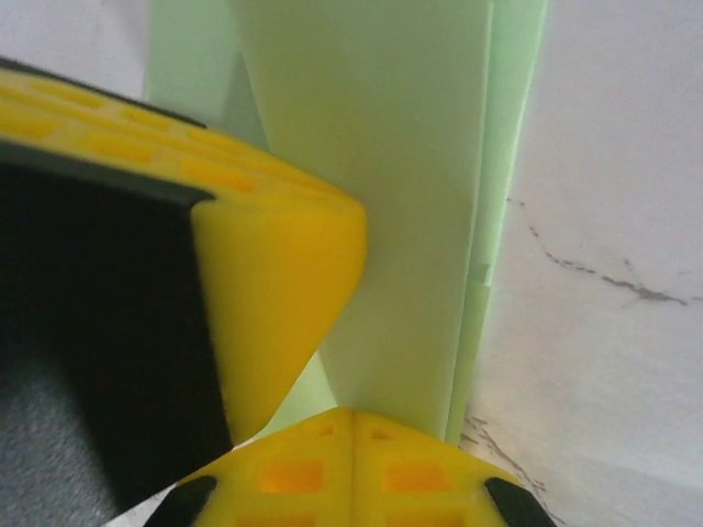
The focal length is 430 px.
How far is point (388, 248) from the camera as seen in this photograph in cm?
8.1

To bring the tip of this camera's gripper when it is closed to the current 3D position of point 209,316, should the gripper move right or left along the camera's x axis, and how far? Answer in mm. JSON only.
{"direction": "left", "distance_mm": 17}

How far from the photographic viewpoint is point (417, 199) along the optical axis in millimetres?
76

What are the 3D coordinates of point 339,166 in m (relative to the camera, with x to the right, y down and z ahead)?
(-0.002, -0.020, 0.084)

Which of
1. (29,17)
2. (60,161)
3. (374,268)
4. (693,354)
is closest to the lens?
(60,161)

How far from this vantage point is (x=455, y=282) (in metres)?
0.08

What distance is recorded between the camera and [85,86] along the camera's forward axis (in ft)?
0.26

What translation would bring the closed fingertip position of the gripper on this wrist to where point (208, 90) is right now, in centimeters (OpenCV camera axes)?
(-3.5, -7.8, 0.9)

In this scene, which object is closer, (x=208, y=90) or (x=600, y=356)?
(x=600, y=356)

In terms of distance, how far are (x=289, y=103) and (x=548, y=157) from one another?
0.05 meters

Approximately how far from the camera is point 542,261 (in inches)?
2.70

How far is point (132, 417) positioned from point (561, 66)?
0.244 ft

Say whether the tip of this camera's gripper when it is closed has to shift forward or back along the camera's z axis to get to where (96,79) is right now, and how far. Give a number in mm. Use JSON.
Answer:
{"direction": "forward", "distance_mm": 33}

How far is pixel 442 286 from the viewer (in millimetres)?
77

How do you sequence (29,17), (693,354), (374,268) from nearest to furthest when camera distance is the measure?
(693,354)
(374,268)
(29,17)

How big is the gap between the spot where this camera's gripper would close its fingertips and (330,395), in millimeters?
10

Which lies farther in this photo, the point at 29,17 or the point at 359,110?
the point at 29,17

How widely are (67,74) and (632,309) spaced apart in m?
0.16

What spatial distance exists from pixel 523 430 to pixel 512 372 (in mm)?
11

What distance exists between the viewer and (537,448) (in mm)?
74

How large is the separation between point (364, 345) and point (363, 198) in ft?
0.10

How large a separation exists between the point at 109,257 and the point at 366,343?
0.182ft

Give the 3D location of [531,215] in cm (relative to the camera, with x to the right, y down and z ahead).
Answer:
(2.9, -0.8, 6.8)

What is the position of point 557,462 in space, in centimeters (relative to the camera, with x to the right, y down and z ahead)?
(3.5, 3.3, 7.2)

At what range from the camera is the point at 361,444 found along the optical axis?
0.07 metres

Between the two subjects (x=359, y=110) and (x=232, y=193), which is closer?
(x=232, y=193)

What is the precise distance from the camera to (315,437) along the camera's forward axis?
0.253 feet
